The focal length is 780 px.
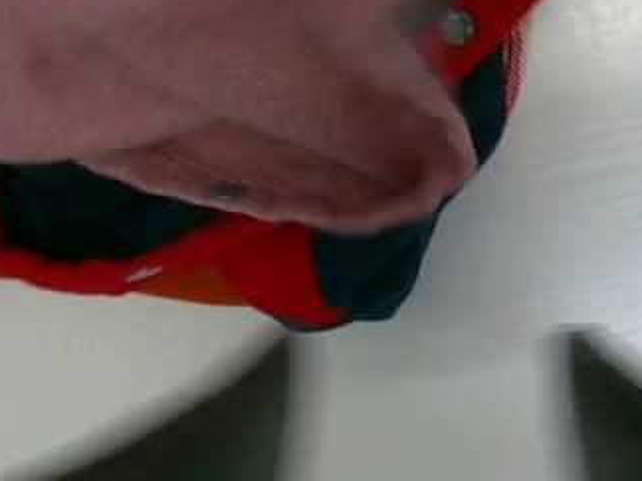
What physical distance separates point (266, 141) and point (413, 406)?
0.473 ft

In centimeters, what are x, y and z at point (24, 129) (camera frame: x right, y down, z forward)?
(-8.4, -3.2, 23.7)

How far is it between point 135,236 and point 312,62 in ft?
0.291

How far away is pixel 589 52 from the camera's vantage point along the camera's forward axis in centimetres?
26.3

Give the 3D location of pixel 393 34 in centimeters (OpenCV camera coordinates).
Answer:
(2.1, -6.0, 22.4)

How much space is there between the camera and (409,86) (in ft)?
0.728

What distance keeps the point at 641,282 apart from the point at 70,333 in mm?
238

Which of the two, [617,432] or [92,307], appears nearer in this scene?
[617,432]

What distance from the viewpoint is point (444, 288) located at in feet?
0.991

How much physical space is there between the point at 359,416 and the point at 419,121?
6.02 inches

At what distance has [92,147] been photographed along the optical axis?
236 millimetres

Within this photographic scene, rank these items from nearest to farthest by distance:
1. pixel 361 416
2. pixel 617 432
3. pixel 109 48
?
pixel 617 432 → pixel 109 48 → pixel 361 416

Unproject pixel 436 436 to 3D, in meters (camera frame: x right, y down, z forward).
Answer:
(0.049, 0.083, 0.326)

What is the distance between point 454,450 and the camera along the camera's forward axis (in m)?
0.326

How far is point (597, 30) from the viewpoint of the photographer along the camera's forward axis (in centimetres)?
26.0

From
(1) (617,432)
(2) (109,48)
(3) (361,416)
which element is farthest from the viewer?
(3) (361,416)

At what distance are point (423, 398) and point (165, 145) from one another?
0.153m

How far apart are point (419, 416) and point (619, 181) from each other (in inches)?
5.05

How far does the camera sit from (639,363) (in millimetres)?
292

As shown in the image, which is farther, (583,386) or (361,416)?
(361,416)

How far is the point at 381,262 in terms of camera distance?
24.4 cm

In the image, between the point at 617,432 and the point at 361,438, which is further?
the point at 361,438

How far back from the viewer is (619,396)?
0.332 ft
